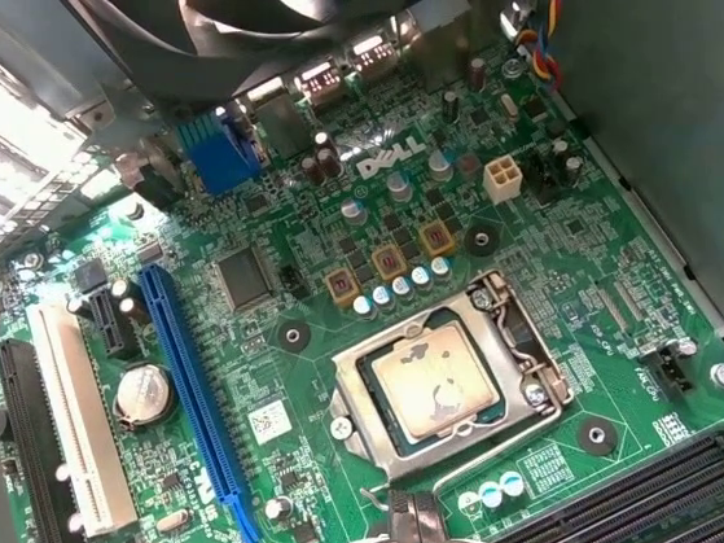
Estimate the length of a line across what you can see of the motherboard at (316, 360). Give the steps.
True size ~ 24.6 cm
Edge pixels: (12, 509), (631, 207)
Size in the image = sqrt((631 - 12)**2 + (509 - 207)**2) = 689 px
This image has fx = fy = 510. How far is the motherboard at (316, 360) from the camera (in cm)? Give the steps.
Depth = focal length * true size / size in the image = 510 * 24.6 / 689 = 18.2 cm
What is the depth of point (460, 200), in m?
0.187
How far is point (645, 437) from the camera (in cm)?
15.9
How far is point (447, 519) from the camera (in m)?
0.162
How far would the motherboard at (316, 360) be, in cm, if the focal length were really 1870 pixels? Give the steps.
Depth = focal length * true size / size in the image = 1870 * 24.6 / 689 = 66.8 cm
